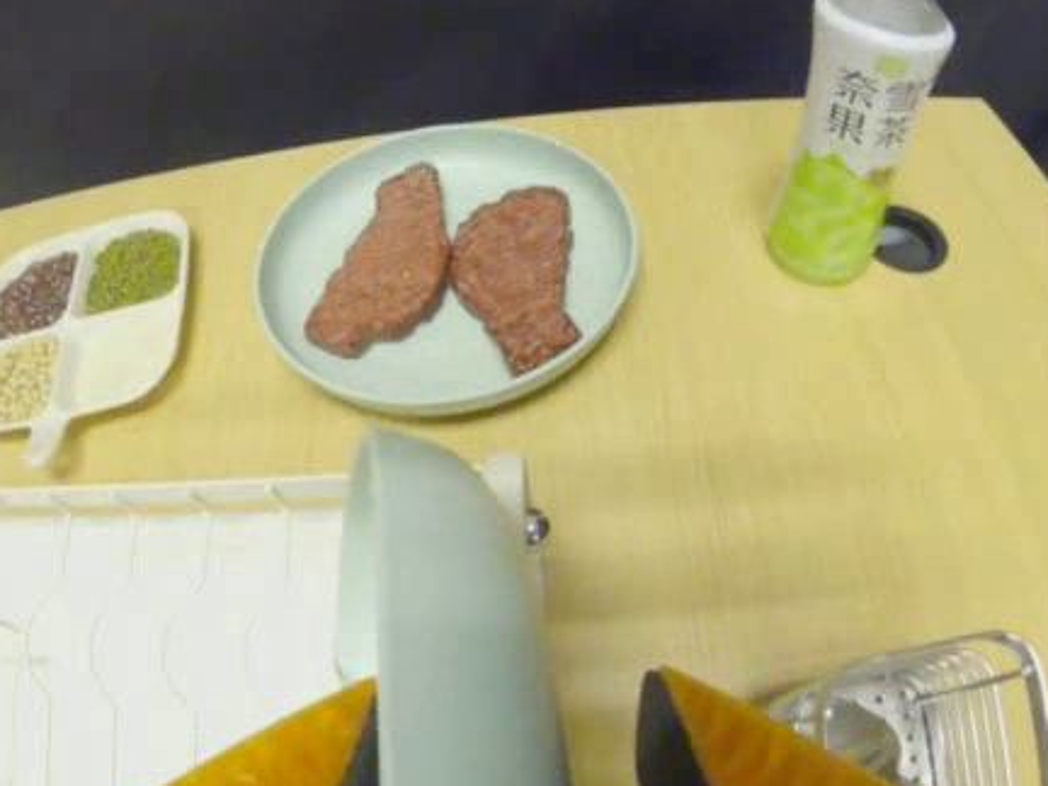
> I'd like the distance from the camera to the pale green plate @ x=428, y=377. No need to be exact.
38 centimetres
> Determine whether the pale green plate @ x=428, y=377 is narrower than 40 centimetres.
yes
